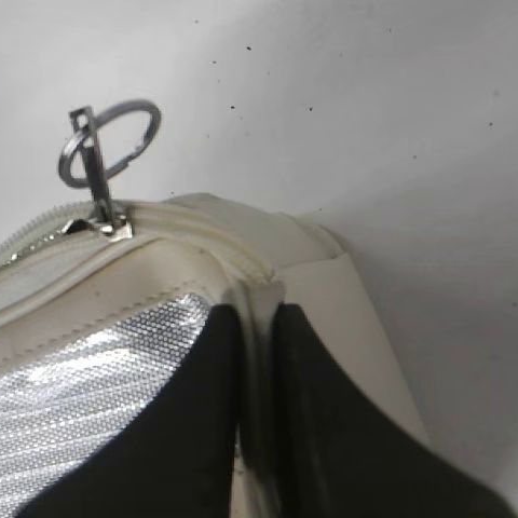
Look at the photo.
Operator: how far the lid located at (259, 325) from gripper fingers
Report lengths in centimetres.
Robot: About 1.5 centimetres
